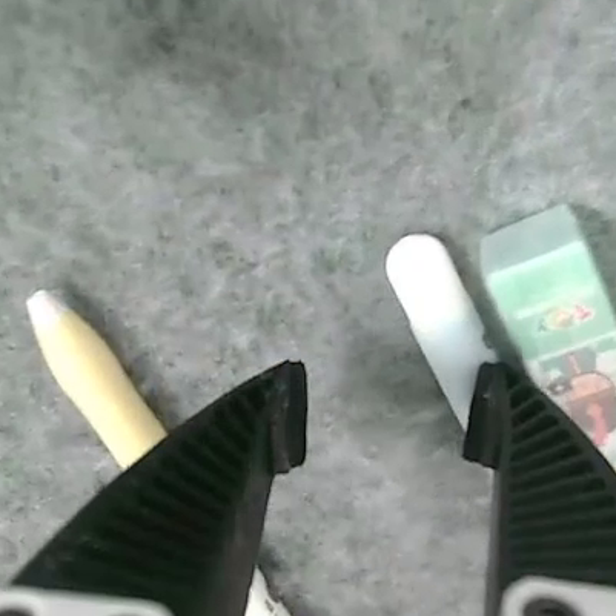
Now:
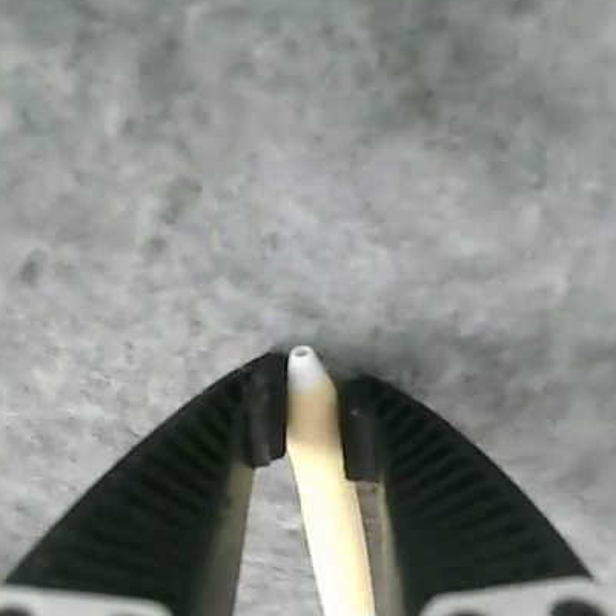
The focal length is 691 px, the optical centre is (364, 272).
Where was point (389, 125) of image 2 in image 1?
[139, 58]
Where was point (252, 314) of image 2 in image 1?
[41, 244]
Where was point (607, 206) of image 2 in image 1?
[315, 124]
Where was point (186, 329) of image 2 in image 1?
out of view
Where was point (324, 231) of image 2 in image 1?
[97, 158]
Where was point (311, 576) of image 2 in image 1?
hidden
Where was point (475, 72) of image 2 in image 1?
[199, 12]
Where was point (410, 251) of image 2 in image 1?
[170, 173]
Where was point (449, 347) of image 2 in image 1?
[214, 266]
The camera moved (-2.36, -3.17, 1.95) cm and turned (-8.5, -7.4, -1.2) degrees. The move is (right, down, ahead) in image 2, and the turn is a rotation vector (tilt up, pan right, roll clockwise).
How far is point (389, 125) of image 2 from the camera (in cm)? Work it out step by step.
Same point in image 1: (139, 58)
Lens distortion: small
Without the rotation = (139, 58) rotated by (8.5, 7.4, 1.2) degrees = (230, -55)
Shift in y = -55 - 125 = -180 px
Pixels from centre = -55 - 272 = -327 px
Depth = (focal length * move down - pixels from centre * move ahead) / shift = (691 * (-3.17) - (-327) * 1.95) / (-180) = (-2190.47 - (-637.65)) / (-180) = -1552.82 / (-180) = 8.6 cm
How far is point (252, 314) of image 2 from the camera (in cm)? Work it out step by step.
Same point in image 1: (41, 244)
Lens distortion: small
Without the rotation = (41, 244) rotated by (8.5, 7.4, 1.2) degrees = (141, 138)
Shift in y = 138 - 314 = -176 px
Pixels from centre = 138 - 272 = -134 px
Depth = (focal length * move down - pixels from centre * move ahead) / shift = (691 * (-3.17) - (-134) * 1.95) / (-176) = (-2190.47 - (-261.3)) / (-176) = -1929.17 / (-176) = 11.0 cm
